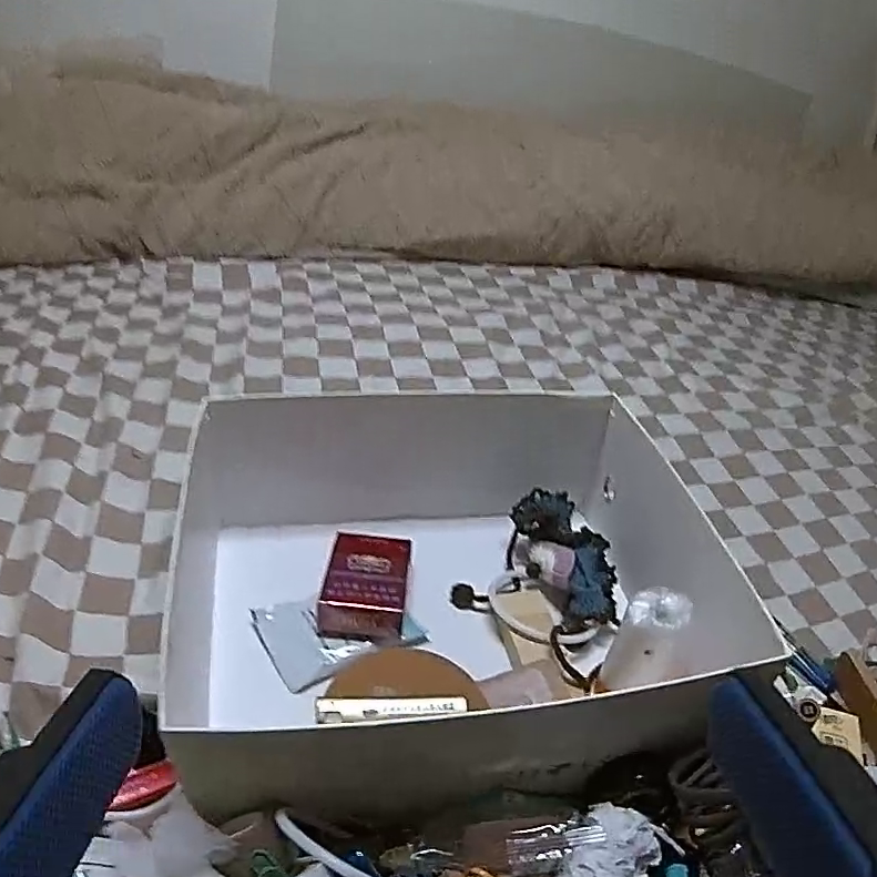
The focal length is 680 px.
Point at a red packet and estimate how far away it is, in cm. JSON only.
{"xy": [363, 583], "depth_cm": 44.2}
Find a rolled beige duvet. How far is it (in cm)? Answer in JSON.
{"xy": [425, 187], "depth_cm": 96.1}
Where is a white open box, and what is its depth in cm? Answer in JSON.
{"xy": [425, 747], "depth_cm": 27.5}
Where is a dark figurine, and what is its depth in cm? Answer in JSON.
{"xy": [590, 584], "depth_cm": 47.0}
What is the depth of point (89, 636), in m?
0.416
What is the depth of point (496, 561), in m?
0.517
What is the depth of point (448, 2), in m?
1.000
